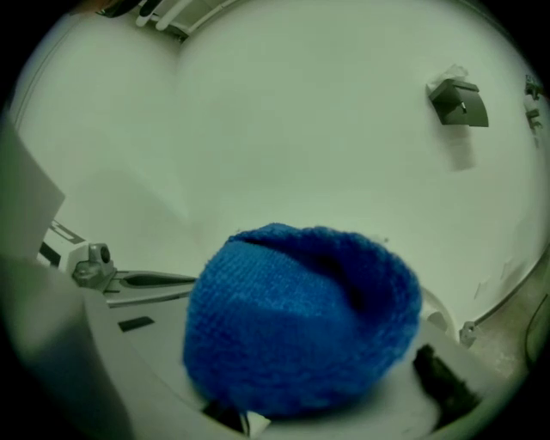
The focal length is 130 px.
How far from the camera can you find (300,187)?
0.357m

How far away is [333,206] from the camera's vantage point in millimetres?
330

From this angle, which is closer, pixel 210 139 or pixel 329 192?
pixel 329 192

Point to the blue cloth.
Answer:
[292,318]

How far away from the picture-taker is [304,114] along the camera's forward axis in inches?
12.28

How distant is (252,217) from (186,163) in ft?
1.448

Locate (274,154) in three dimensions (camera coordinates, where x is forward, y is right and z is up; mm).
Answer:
(368, -6, 195)

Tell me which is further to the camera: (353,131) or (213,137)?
(213,137)

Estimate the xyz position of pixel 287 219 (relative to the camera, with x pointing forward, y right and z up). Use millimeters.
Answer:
(387, 33, -3)

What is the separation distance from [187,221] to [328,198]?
2.022ft

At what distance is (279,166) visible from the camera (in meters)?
0.368

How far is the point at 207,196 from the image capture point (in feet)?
1.646

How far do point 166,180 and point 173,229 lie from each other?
231mm

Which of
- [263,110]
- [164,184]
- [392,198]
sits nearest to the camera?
[392,198]

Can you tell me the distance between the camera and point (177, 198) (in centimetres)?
53.1

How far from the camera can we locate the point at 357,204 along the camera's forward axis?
1.000ft

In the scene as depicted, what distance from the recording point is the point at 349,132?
0.916 ft

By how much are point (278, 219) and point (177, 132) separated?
0.700 m
